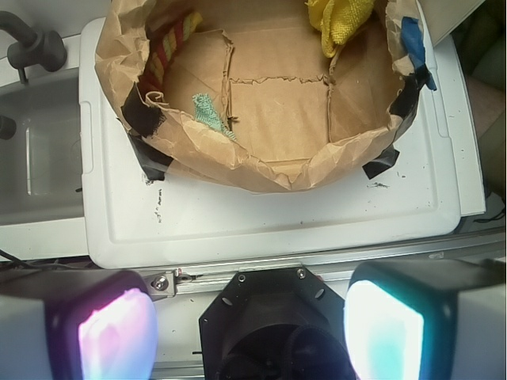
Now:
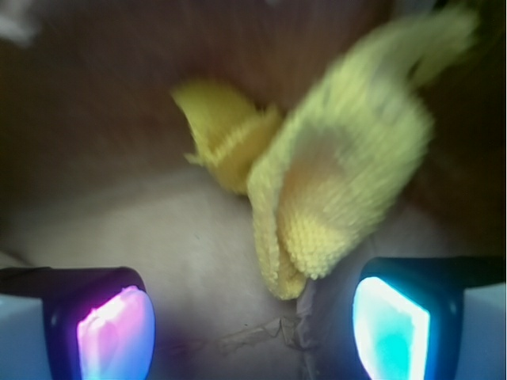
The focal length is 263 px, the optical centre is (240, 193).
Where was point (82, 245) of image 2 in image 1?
[250, 38]
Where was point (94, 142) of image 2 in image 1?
out of view
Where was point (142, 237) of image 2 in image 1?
[273, 39]
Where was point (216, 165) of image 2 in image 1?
[312, 8]
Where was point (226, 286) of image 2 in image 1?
[304, 61]
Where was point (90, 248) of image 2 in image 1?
[253, 40]
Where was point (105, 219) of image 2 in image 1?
[259, 31]
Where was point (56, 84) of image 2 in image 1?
out of view
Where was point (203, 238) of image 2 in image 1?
[297, 43]
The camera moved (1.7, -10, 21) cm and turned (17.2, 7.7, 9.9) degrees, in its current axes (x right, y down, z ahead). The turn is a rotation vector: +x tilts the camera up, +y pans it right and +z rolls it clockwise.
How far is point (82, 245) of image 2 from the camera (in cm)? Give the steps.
Match in image 1: (250, 38)
Lens distortion: too large to triangulate
Depth ≈ 11.2 cm
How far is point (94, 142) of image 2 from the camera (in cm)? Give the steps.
Match in image 1: out of view, so can't triangulate
Depth ≈ 11.0 cm
